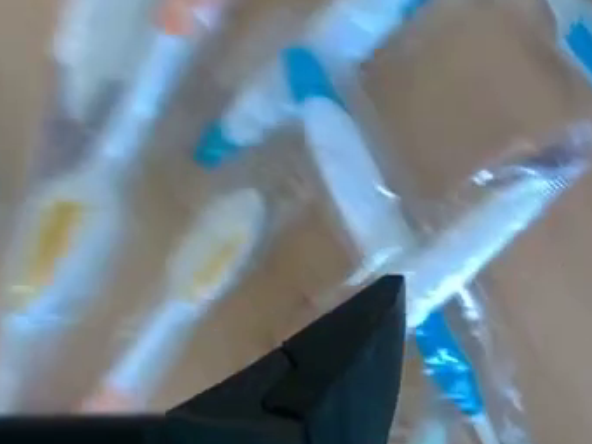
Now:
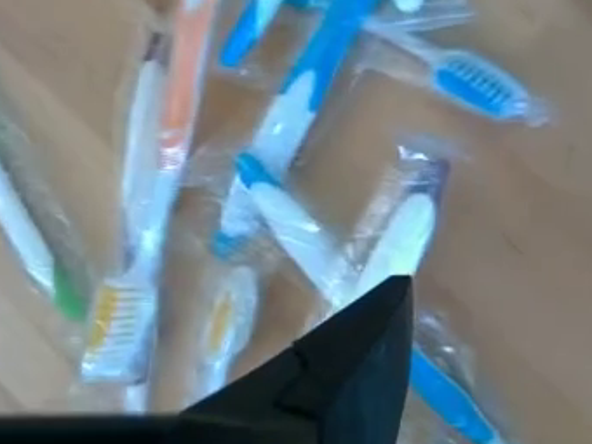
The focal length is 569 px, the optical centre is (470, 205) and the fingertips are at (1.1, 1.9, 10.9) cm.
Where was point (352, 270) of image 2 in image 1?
[419, 239]
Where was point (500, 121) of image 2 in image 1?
out of view
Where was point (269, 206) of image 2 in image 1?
[323, 134]
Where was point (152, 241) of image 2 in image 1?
[129, 132]
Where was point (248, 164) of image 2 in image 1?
[303, 64]
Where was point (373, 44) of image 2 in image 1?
out of view
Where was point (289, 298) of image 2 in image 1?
[307, 244]
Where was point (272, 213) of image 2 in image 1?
[325, 144]
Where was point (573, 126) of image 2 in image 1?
out of view
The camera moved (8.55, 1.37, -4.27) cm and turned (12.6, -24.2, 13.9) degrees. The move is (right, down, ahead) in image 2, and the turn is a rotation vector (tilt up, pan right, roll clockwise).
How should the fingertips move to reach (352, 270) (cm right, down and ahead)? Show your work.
Match in image 1: (419, 239)
Lens distortion: small
Corrected for the turn = (419, 239) rotated by (-12.6, 24.2, -13.9) degrees = (696, 356)
Parallax in x = 696 - 352 = 344 px
Pixels from centre = 696 - 470 = 226 px
Depth = (focal length · move right - pixels from centre · move ahead) / parallax = (569 · 8.55 - 226 · (-4.27)) / 344 = (4864.95 - (-965.02)) / 344 = 5829.97 / 344 = 16.9 cm
Right of the camera = (x - centre x) · depth / focal length = (352 - 470) · 16.9 / 569 = -3.5 cm
Down from the camera = (y - centre y) · depth / focal length = (270 - 205) · 16.9 / 569 = 1.9 cm
From the fingertips = (right, down, depth) - fingertips = (-3.5, 1.9, 16.9) - (1.1, 1.9, 10.9) = (-4.6, 0.0, 6.0) cm
Would the fingertips close on that exact spot? no
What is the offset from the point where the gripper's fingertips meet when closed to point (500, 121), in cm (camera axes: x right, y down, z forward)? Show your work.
Match in image 1: out of view, so can't triangulate
Estimated depth ≈ 18.1 cm
Right of the camera = (x - centre x) · depth / focal length = (500 - 470) · 18.1 / 569 = 1.0 cm
Down from the camera = (y - centre y) · depth / focal length = (121 - 205) · 18.1 / 569 = -2.7 cm
From the fingertips = (right, down, depth) - fingertips = (1.0, -2.7, 18.1) - (1.1, 1.9, 10.9) = (-0.1, -4.6, 7.2) cm
Would the fingertips close on that exact spot? no
